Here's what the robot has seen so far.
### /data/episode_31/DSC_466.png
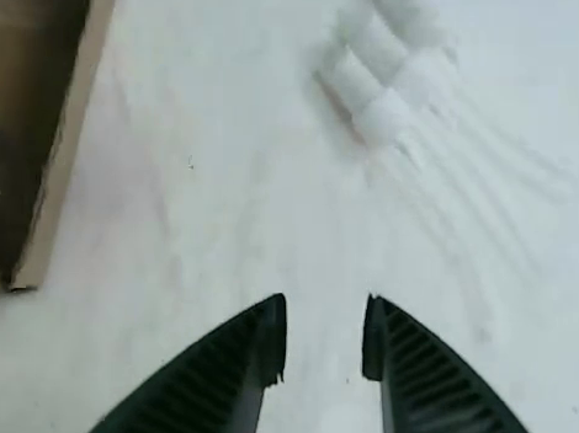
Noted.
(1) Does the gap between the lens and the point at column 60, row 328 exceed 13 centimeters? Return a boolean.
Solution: True
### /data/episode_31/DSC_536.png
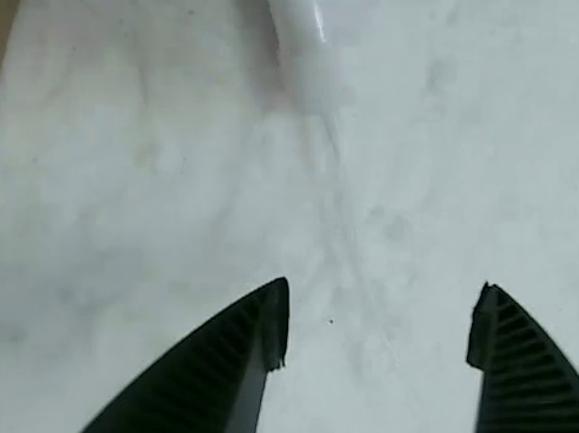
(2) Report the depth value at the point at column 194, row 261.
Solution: 19.9 centimeters.
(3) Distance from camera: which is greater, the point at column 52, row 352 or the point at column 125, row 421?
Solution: The point at column 52, row 352.
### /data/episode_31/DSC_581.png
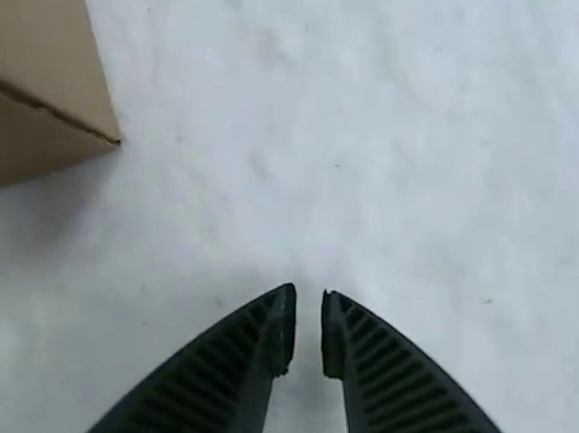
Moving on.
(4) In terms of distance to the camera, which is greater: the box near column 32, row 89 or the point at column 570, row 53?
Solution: The point at column 570, row 53.
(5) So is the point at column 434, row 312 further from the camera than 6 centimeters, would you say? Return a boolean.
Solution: True
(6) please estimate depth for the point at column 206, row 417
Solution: 9.4 centimeters.
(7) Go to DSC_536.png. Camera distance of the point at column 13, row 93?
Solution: 18.2 centimeters.
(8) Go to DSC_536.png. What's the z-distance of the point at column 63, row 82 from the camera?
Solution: 18.2 centimeters.
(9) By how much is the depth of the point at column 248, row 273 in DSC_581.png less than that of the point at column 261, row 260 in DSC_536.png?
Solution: 4.7 centimeters.
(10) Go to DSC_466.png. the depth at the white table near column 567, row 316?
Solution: 26.5 centimeters.
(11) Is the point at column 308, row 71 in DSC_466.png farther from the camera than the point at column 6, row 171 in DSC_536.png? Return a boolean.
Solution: True
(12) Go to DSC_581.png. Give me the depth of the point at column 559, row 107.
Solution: 14.4 centimeters.
